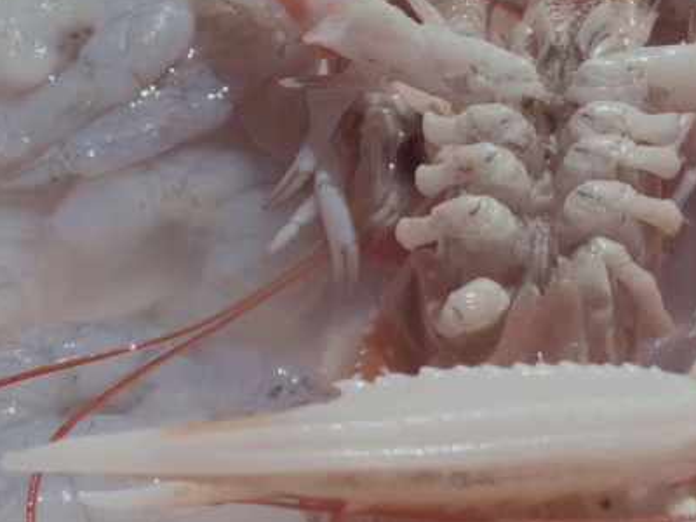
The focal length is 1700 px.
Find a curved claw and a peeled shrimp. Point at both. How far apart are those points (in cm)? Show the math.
Curved claw: pixel (468, 439), depth ≈ 16.6 cm
Peeled shrimp: pixel (166, 105), depth ≈ 22.8 cm
Gap across the image ≈ 5.5 cm
Depth gap = 22.8 − 16.6 = 6.2 cm
Total distance = √(gap across the image² + depth gap²) = √(5.5² + 6.2²) = 8.3 cm
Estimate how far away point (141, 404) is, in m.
0.193
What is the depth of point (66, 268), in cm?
21.9
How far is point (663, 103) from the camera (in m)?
0.212
